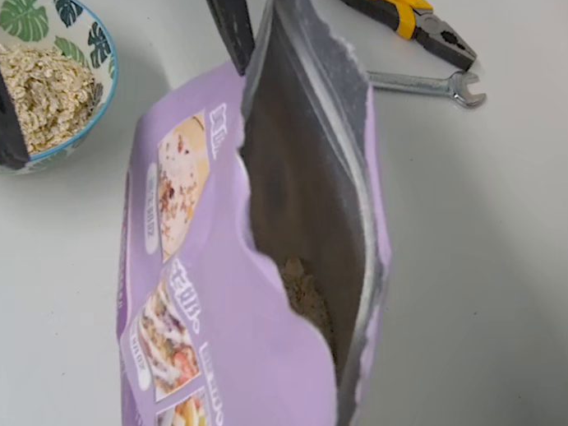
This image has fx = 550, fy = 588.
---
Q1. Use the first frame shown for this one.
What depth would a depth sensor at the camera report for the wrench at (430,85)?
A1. 0.429m

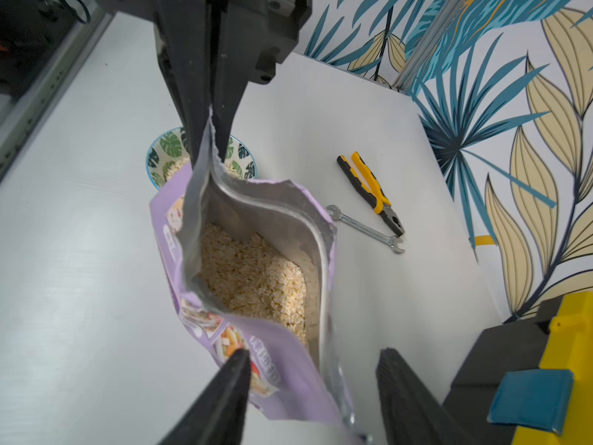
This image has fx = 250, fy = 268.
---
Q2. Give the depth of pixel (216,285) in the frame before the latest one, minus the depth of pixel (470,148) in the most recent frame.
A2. -0.394m

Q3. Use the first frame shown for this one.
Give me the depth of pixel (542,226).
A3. 0.392m

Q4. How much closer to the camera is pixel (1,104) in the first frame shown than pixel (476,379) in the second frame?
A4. 0.136m

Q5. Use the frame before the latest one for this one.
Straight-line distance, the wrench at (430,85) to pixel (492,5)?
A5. 0.119m

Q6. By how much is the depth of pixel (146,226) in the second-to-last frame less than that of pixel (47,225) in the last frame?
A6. 0.086m

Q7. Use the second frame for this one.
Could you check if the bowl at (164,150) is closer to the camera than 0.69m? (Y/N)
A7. Y

